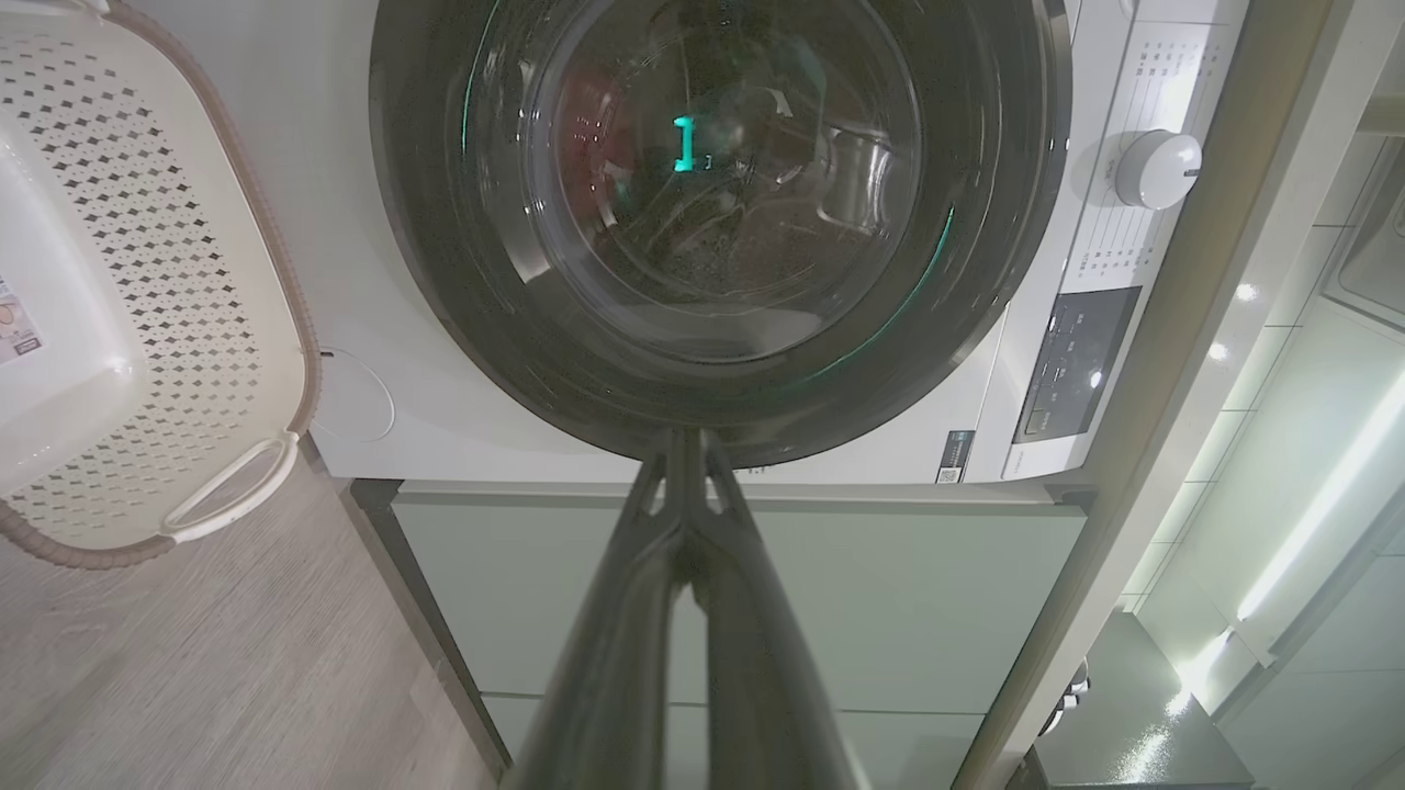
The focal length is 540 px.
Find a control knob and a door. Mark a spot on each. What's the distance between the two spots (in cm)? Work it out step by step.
Control knob: at (1151, 167), depth ≈ 37.9 cm
Door: at (987, 219), depth ≈ 38.9 cm
Gap across the image ≈ 12.3 cm
Depth gap = 38.9 − 37.9 = 1.0 cm
Straight-line distance = √(gap across the image² + depth gap²) = √(12.3² + 1.0²) = 12.3 cm
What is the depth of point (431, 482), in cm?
64.1
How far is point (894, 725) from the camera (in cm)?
79.1
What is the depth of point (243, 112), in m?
0.418
